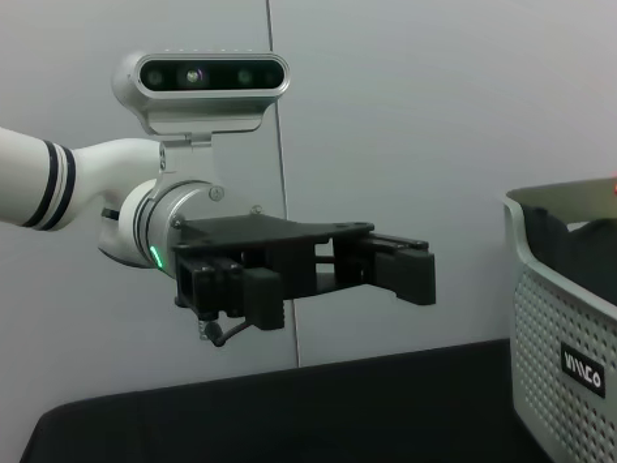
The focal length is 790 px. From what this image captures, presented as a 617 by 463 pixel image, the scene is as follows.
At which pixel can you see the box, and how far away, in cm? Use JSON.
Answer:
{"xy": [608, 341], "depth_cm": 47.2}

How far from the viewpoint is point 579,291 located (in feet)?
1.624

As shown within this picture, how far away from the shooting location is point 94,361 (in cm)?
75.1

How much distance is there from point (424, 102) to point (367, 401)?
0.289 metres

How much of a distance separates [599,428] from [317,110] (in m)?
0.382

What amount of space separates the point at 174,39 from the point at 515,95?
0.337m

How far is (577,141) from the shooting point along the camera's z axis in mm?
807

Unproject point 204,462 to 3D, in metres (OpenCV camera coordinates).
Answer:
(-0.080, 0.178, 0.616)

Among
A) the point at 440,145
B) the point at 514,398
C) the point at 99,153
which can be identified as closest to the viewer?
the point at 99,153

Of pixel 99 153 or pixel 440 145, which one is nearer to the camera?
pixel 99 153

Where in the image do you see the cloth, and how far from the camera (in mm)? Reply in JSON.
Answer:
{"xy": [307, 431], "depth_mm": 657}

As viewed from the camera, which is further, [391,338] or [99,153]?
[391,338]

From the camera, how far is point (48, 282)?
72.8 cm

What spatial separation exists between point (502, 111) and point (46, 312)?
1.569 ft

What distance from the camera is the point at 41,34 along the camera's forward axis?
0.684 metres

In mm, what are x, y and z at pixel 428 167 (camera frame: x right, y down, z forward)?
(118, -63, 779)

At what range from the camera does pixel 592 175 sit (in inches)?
32.20

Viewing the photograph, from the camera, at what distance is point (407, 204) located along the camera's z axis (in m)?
0.781

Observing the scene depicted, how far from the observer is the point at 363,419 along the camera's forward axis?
0.670 metres
